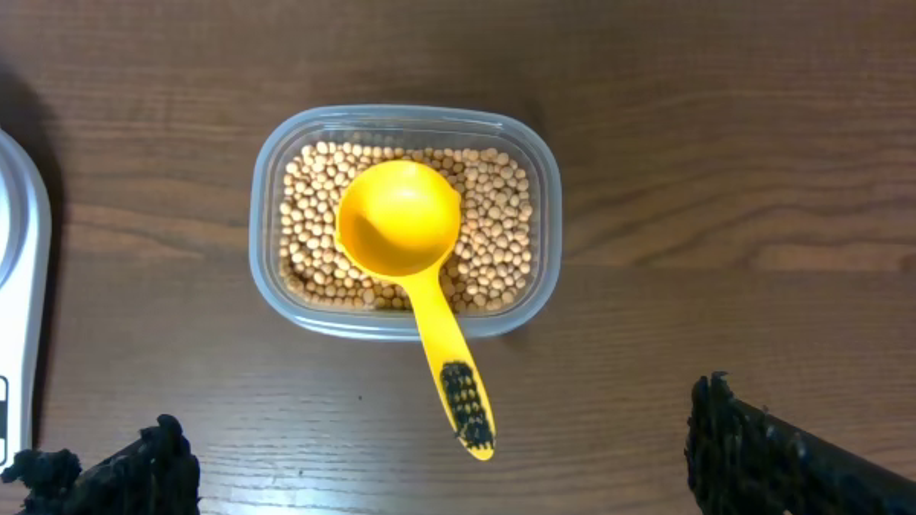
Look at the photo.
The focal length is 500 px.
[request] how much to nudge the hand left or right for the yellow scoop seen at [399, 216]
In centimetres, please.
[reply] That's 1.4 cm to the left.
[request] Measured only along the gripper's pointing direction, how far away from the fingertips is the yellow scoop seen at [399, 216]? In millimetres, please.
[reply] Estimated 185 mm.
